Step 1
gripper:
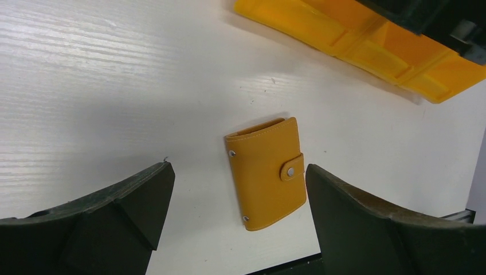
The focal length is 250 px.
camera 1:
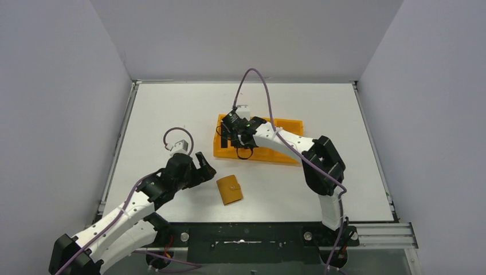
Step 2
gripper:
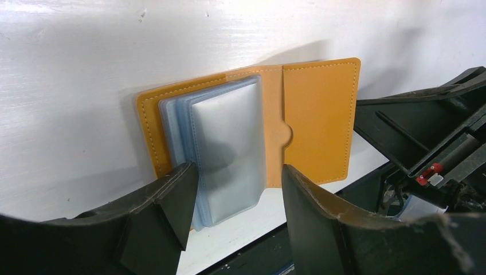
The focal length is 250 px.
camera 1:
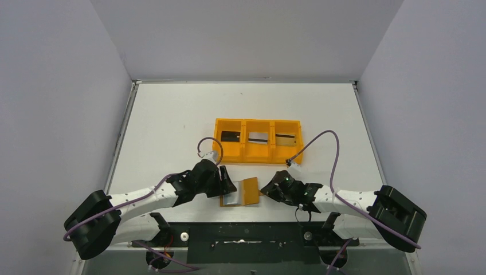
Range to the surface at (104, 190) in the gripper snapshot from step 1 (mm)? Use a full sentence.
The camera is separated from the surface at (104, 190) in the gripper snapshot from step 1 by 97 mm.
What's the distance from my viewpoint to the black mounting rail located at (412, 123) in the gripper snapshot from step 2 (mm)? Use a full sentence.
The camera depth at the black mounting rail located at (412, 123) in the gripper snapshot from step 2 is 200 mm.
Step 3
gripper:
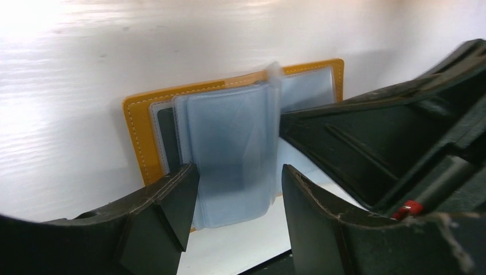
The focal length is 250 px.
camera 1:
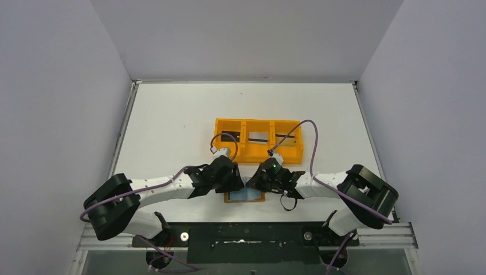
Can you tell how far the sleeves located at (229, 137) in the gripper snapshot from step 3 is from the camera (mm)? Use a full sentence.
The photo places the sleeves located at (229, 137) in the gripper snapshot from step 3 at a depth of 152 mm.
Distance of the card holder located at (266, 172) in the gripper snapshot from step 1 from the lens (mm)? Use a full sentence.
By my estimate, the card holder located at (266, 172) in the gripper snapshot from step 1 is 245 mm from the camera.
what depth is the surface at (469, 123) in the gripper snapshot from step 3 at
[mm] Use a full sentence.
Seen from the camera, the surface at (469, 123) in the gripper snapshot from step 3 lies at a depth of 107 mm.
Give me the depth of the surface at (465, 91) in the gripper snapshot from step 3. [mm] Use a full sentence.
The surface at (465, 91) in the gripper snapshot from step 3 is at a depth of 111 mm.
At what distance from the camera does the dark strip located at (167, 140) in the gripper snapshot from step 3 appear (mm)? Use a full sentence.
The dark strip located at (167, 140) in the gripper snapshot from step 3 sits 148 mm from the camera.
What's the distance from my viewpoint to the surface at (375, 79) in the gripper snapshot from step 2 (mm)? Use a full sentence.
The camera sees the surface at (375, 79) in the gripper snapshot from step 2 at a depth of 265 mm.
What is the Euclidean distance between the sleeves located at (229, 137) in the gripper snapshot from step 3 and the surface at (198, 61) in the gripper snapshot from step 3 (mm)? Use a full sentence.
Between the sleeves located at (229, 137) in the gripper snapshot from step 3 and the surface at (198, 61) in the gripper snapshot from step 3, the distance is 48 mm.
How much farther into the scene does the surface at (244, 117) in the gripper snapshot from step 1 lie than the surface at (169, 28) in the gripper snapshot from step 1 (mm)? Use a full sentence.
The offset in depth of the surface at (244, 117) in the gripper snapshot from step 1 relative to the surface at (169, 28) in the gripper snapshot from step 1 is 49 mm.
